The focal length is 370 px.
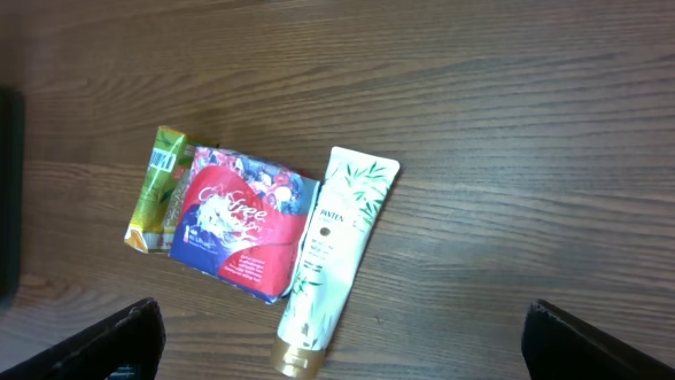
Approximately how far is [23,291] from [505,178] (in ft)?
2.101

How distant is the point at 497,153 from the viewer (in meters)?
0.334

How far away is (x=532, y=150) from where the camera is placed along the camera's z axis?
32.4 cm

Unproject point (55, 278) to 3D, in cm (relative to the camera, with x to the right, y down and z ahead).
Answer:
(-38.2, 12.0, 50.6)

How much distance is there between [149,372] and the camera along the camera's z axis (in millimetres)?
91

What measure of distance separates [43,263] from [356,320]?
0.456 metres

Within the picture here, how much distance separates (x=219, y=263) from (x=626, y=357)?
33.1 cm

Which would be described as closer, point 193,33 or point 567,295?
point 567,295

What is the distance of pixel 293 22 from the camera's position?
0.424 metres

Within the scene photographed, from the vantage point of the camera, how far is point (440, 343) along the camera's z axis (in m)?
0.333

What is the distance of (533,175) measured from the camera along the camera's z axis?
322 mm

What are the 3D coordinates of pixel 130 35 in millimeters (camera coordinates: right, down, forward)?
(-288, -216, 512)

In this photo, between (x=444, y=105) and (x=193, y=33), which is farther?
(x=193, y=33)

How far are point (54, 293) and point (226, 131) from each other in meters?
0.334

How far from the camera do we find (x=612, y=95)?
1.009 ft

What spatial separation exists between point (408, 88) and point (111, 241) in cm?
41.2

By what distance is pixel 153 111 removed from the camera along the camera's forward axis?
18.92 inches

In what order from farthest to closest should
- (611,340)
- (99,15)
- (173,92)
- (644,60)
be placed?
(99,15)
(173,92)
(644,60)
(611,340)

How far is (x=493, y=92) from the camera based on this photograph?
341mm

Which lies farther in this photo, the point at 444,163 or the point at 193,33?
the point at 193,33

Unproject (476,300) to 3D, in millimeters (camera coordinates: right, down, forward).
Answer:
(123, 97, 326)

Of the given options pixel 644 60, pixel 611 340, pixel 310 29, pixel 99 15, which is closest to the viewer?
pixel 611 340

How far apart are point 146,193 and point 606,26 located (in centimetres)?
45.8
